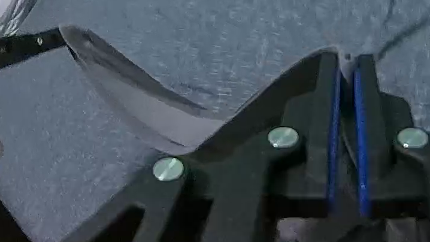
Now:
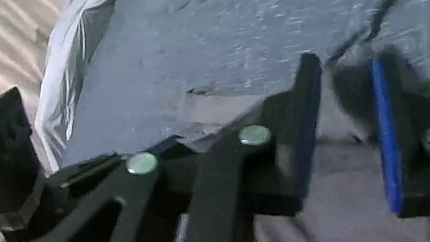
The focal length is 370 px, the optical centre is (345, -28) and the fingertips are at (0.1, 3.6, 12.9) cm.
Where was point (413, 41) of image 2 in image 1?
[403, 70]
